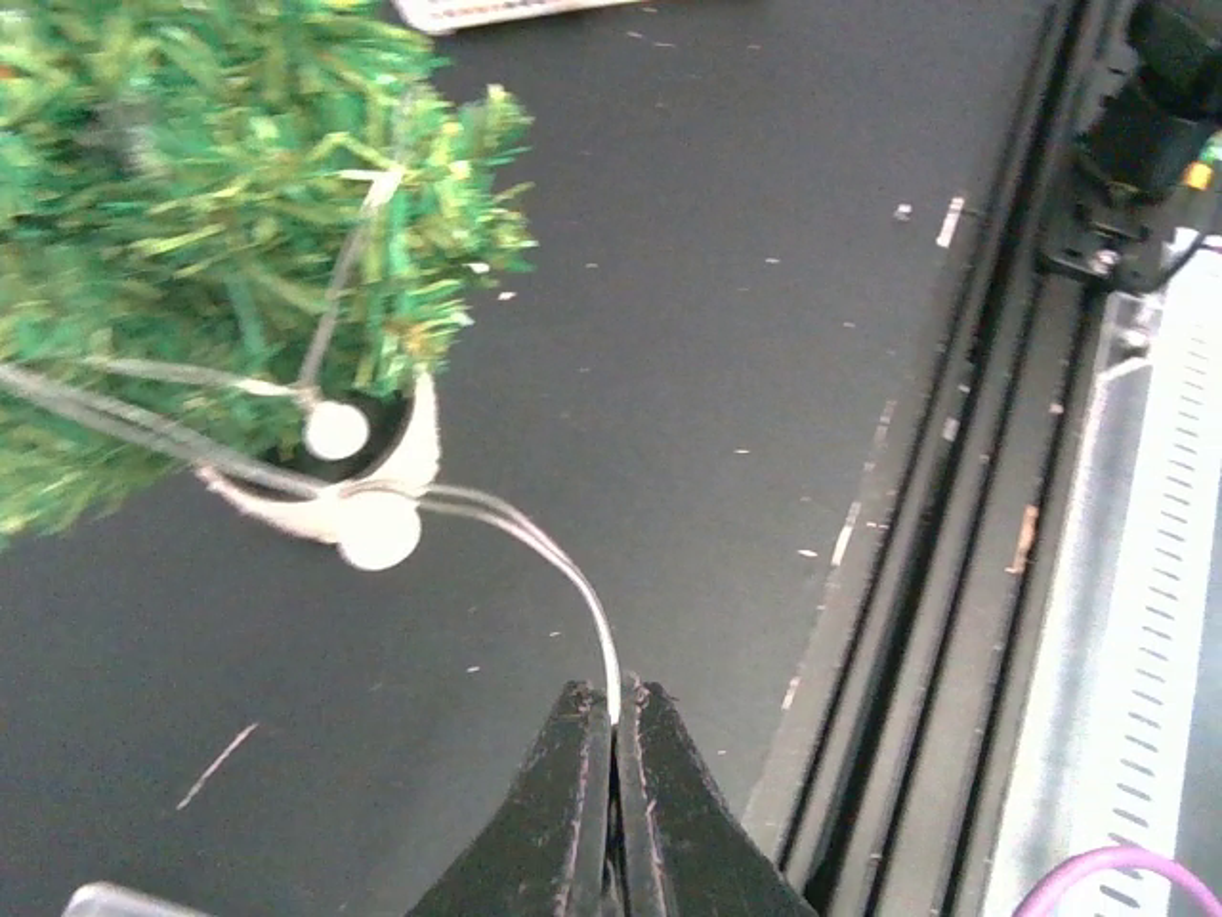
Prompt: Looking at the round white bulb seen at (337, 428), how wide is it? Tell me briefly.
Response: The estimated width of the round white bulb seen at (337, 428) is 0.019 m.

